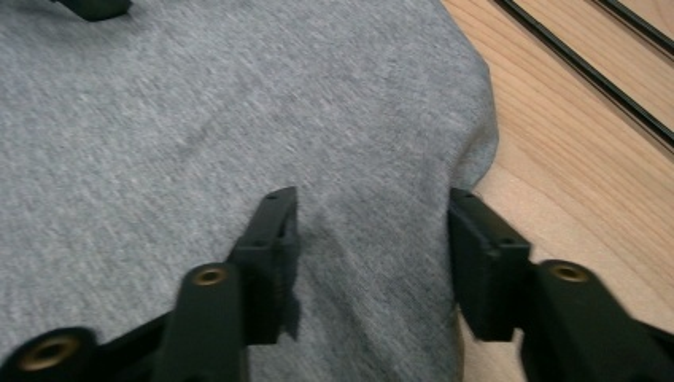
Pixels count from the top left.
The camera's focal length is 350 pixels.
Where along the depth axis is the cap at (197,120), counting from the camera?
It's roughly 10.9 cm from the lens.
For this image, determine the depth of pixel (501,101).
It's roughly 12.8 cm from the lens.
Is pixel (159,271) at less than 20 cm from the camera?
Yes.
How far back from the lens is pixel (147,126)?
It's roughly 10.9 cm from the lens.
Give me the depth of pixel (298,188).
About 9.8 cm.
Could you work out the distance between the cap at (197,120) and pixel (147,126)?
approx 1.7 cm
